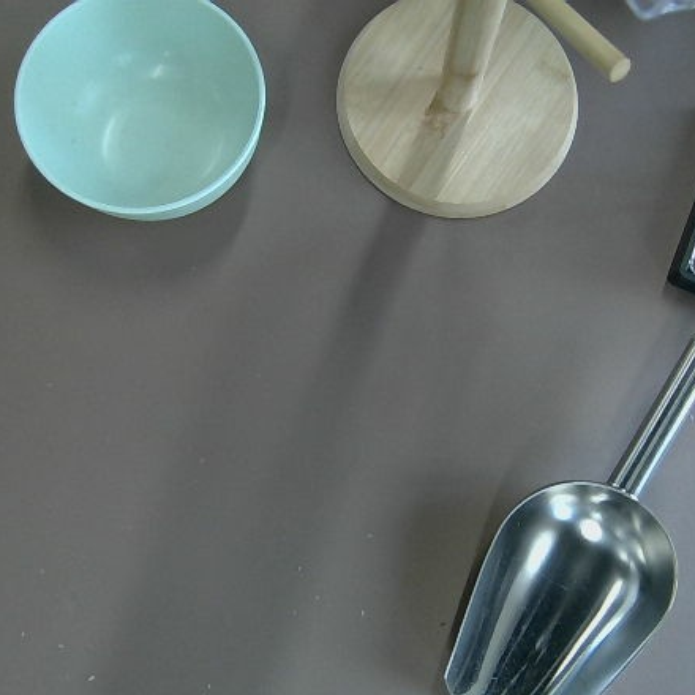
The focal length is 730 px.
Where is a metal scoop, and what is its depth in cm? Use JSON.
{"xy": [575, 583], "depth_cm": 39.2}
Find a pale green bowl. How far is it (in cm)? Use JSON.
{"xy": [141, 98], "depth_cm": 43.8}
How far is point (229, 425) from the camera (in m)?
0.424
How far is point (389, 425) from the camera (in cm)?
42.8
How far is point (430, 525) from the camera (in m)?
0.419
